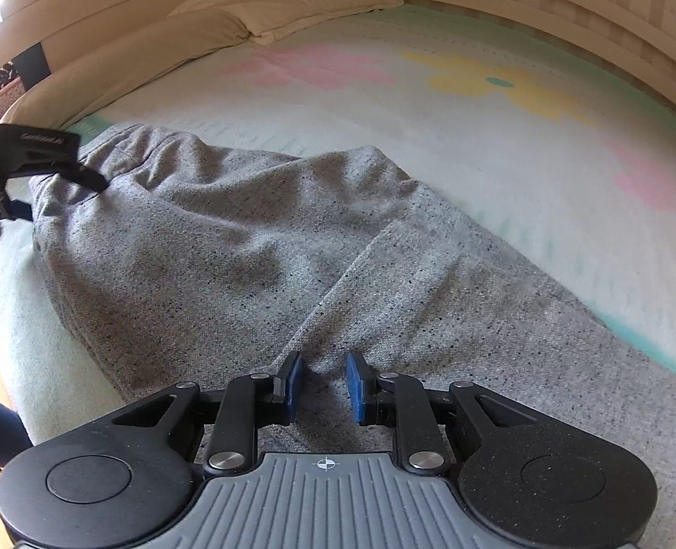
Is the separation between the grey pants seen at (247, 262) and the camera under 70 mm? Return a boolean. false
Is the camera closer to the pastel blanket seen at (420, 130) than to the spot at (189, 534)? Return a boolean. false
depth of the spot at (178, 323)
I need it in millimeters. approx. 157 mm
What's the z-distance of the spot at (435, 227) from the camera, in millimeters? approx. 211 mm
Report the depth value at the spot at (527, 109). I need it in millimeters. approx. 400 mm
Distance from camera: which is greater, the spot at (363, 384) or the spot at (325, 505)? the spot at (363, 384)
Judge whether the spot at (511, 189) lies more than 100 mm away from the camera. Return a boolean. true
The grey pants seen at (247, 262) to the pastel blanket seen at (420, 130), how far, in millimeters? approx. 256 mm
